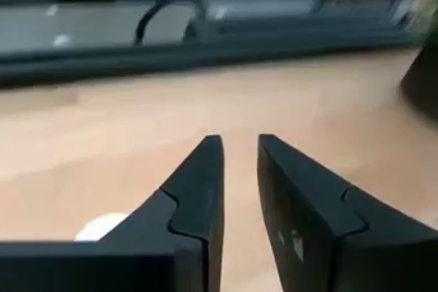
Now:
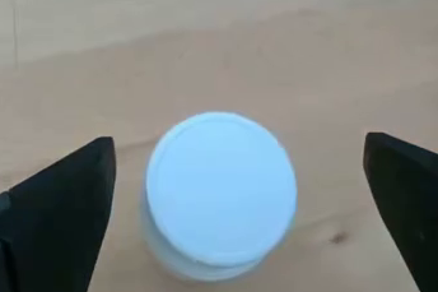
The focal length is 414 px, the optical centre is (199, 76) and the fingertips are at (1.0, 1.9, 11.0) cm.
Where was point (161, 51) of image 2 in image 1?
[76, 172]
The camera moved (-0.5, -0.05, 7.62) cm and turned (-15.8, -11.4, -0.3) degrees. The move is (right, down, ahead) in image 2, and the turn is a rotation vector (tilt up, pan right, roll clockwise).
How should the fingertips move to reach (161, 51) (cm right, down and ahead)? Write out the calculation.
Same point in image 1: (76, 172)
Lens distortion: small
Without the rotation = (76, 172) rotated by (15.8, 11.4, 0.3) degrees = (164, 54)
Shift in x = 164 - 161 = 3 px, too small to triangulate
Estimated depth: about 18.9 cm
Right of the camera = (x - centre x) * depth / focal length = (161 - 199) * 18.9 / 414 = -1.7 cm
Down from the camera = (y - centre y) * depth / focal length = (51 - 76) * 18.9 / 414 = -1.1 cm
From the fingertips = (right, down, depth) - fingertips = (-1.7, -1.1, 18.9) - (1.0, 1.9, 11.0) = (-2.7, -3.0, 7.9) cm
Is that point where the fingertips would close? no
